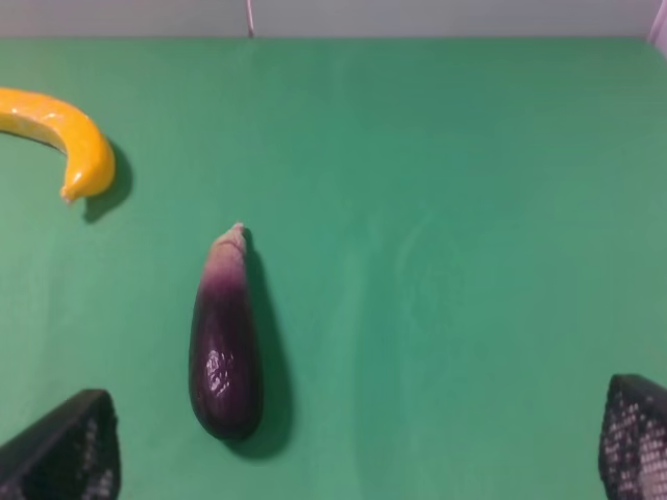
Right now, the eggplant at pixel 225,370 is 9.5 in from the gripper tips.
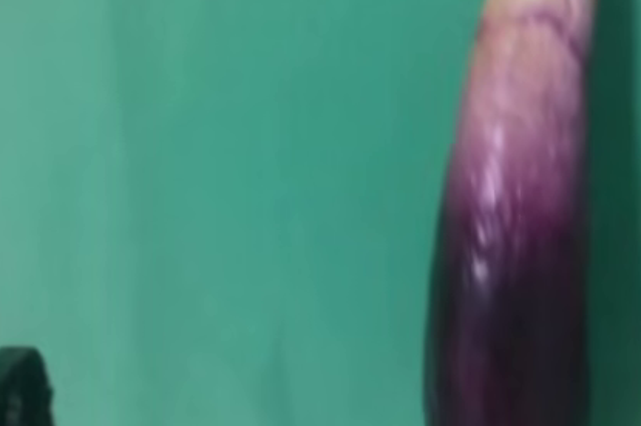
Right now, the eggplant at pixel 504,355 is 4.1 in from the gripper tips.
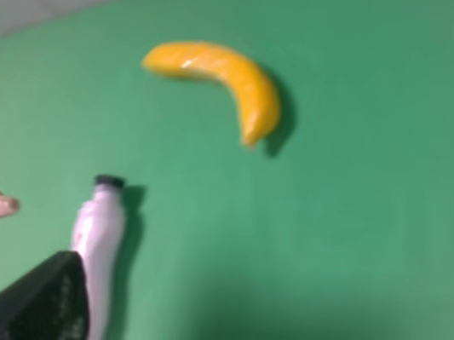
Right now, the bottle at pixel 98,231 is 13.8 in from the gripper tips.
